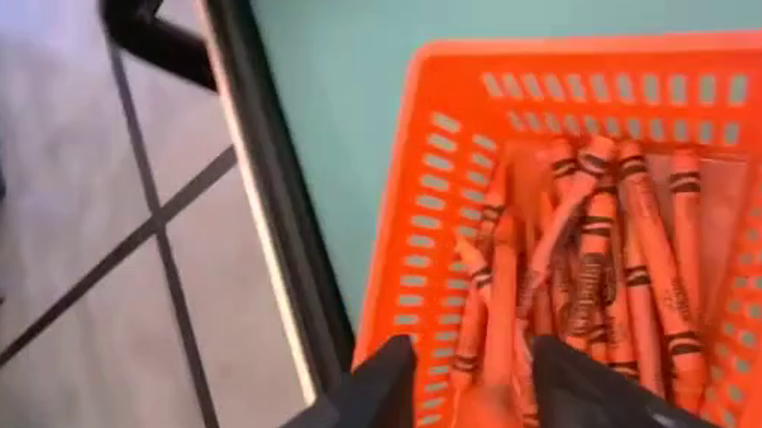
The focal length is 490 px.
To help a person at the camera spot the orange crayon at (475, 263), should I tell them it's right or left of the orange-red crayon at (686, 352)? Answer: left
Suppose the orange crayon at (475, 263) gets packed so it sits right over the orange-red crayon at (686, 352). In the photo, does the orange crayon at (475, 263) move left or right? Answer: right
